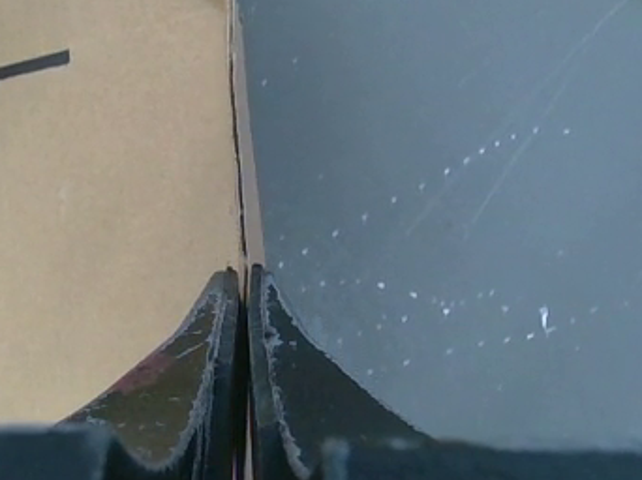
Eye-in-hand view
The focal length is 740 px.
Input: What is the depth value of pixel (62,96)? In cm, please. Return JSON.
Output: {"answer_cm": 20.7}
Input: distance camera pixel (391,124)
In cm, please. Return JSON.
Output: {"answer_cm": 32.5}
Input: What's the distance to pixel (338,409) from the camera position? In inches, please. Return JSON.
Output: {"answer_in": 3.3}
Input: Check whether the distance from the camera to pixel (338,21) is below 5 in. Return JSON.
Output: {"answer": false}
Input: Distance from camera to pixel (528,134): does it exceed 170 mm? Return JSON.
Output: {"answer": true}
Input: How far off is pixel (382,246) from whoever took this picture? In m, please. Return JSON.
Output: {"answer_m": 0.327}
